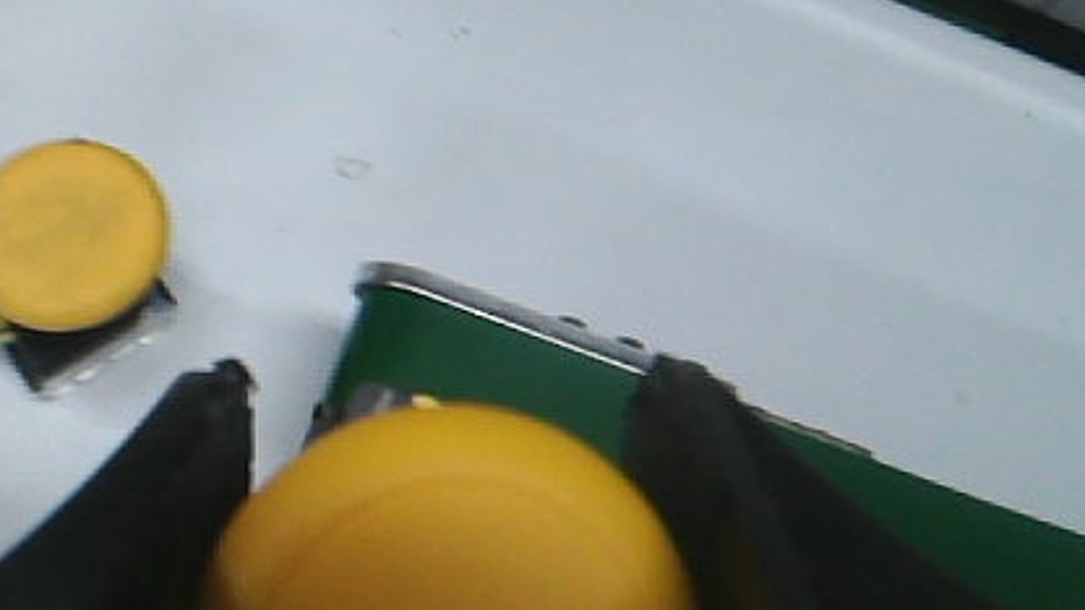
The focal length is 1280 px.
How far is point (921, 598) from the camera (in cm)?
8.2
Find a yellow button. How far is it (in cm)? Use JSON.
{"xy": [63, 233], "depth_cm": 24.4}
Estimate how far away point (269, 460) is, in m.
0.31
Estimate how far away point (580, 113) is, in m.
0.36
